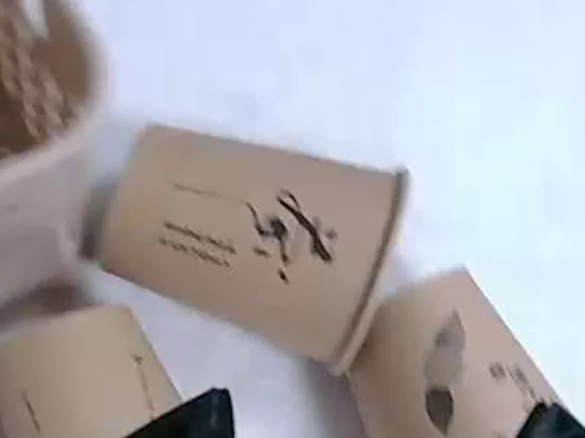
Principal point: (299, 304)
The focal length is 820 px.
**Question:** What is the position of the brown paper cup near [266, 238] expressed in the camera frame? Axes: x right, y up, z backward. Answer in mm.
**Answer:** (-9, 20, -247)

